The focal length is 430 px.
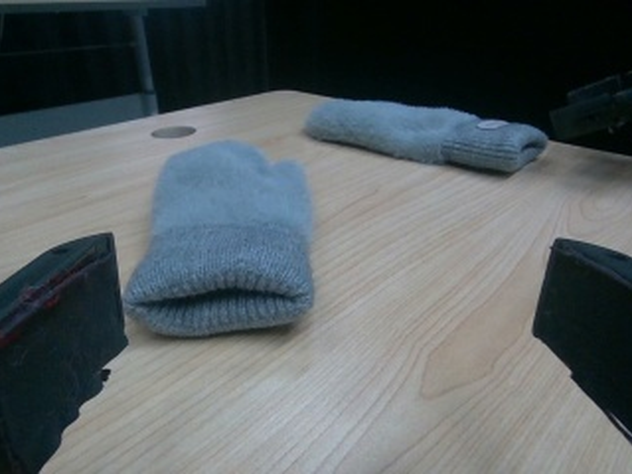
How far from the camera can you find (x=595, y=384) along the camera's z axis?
0.08 m

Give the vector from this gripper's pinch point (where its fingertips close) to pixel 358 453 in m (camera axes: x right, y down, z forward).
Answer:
(0.012, 0.065, 0.031)

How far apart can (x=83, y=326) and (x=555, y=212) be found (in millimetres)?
316

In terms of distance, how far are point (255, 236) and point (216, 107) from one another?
0.44 meters

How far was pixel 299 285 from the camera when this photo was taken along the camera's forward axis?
18.5cm

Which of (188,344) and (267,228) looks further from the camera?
(267,228)

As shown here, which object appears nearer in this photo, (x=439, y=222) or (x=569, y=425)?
(x=569, y=425)

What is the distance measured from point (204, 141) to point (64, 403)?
412 mm

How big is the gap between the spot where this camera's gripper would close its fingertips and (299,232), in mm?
118

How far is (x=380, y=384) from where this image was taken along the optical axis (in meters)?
0.17

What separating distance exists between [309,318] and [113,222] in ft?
0.55

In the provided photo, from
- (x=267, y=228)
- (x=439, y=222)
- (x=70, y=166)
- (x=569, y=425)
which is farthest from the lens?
(x=70, y=166)

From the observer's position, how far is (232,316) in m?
0.19

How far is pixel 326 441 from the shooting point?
0.487ft

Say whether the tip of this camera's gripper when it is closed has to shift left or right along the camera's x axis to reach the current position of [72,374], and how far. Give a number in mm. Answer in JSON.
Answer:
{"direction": "left", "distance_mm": 45}

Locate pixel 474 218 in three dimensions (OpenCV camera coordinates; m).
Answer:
(0.108, -0.013, 0.300)

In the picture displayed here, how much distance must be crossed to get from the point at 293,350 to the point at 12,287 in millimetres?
134

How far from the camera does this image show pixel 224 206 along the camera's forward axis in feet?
0.80

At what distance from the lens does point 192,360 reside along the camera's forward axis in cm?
18.0

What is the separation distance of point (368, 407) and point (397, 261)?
10.5cm

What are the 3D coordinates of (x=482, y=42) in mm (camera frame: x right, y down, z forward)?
(246, -288, 649)

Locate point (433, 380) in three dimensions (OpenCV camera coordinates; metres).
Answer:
(0.047, 0.057, 0.174)

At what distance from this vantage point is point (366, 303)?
217 millimetres

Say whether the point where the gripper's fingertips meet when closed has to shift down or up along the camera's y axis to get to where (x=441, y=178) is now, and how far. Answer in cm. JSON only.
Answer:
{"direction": "up", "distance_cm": 5.6}

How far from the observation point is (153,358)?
180mm

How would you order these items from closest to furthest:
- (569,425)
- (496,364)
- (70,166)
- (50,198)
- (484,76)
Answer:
(569,425) → (496,364) → (50,198) → (70,166) → (484,76)

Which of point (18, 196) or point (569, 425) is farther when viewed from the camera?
point (18, 196)
